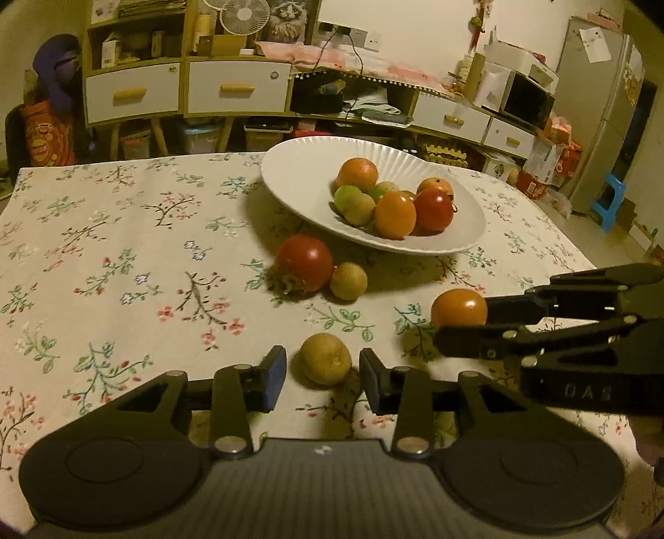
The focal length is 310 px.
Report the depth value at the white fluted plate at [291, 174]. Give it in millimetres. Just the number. 268
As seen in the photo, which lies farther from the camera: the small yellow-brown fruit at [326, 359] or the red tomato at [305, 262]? red tomato
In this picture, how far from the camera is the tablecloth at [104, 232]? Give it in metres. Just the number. 0.207
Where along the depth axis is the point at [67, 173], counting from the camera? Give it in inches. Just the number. 10.2
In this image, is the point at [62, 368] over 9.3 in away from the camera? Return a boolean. False
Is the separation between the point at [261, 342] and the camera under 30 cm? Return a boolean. True
